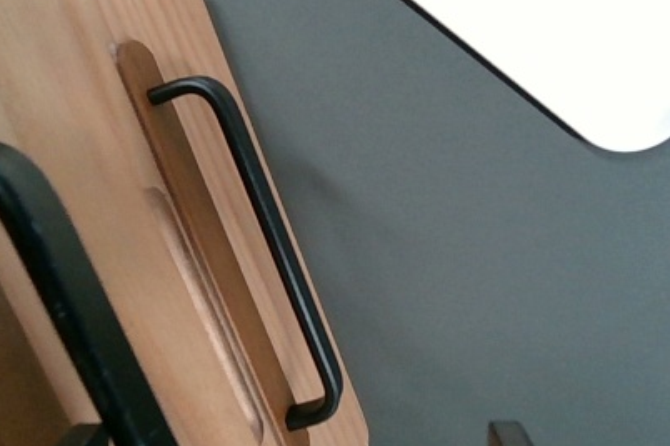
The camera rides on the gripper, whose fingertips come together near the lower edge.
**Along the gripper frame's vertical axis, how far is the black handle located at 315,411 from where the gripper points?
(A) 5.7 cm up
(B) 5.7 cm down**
(B) 5.7 cm down

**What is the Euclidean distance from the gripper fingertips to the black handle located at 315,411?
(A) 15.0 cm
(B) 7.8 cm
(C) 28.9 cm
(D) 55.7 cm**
(A) 15.0 cm

